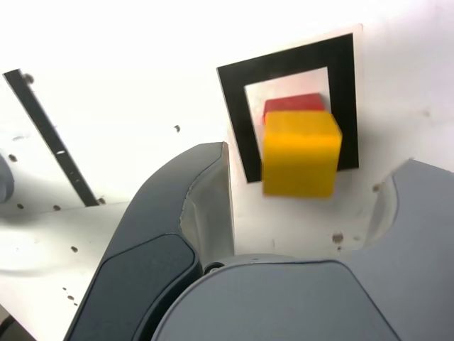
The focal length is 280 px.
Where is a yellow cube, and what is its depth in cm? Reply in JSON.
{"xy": [303, 140], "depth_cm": 14.6}
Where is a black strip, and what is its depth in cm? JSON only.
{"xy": [18, 84], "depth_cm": 24.9}
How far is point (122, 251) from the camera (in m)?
0.073
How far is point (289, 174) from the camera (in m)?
0.156
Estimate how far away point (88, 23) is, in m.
0.211
